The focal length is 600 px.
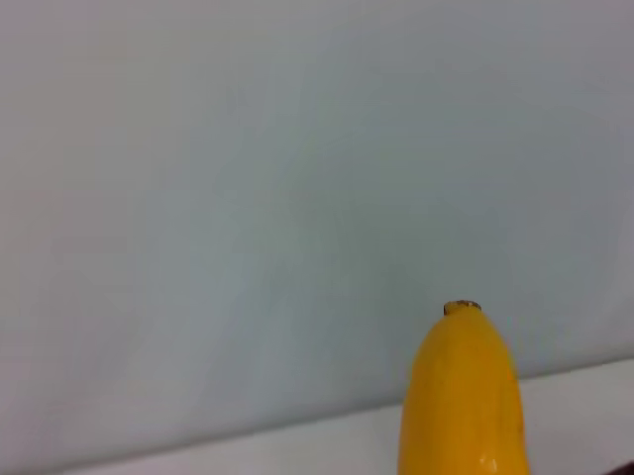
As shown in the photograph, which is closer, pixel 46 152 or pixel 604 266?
pixel 46 152

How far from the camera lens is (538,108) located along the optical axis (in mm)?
395

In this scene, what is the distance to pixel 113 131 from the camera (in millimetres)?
321

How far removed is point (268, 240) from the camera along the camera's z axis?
1.279 feet

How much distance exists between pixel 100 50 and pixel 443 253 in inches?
10.52

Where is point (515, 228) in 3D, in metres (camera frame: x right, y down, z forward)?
(0.151, -0.009, 0.446)

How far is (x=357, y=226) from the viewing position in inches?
16.07

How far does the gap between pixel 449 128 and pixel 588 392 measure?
10.97 inches

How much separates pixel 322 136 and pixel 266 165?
39 millimetres

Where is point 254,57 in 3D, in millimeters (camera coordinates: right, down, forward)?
(-30, -97, 322)

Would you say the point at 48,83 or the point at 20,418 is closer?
the point at 48,83

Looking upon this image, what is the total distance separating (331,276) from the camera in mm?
425

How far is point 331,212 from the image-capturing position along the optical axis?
1.300 feet

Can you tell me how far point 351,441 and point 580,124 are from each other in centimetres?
27.9

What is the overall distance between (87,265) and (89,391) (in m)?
0.11

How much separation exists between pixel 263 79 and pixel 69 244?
14.6 cm

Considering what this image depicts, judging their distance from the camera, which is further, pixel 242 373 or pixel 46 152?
pixel 242 373

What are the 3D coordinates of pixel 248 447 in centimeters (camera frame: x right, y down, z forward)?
(-4.5, 15.2, 44.4)

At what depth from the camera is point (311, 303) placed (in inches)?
17.01

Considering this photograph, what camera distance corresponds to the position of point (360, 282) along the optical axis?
0.44 meters

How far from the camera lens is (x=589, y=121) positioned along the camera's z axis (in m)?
0.41
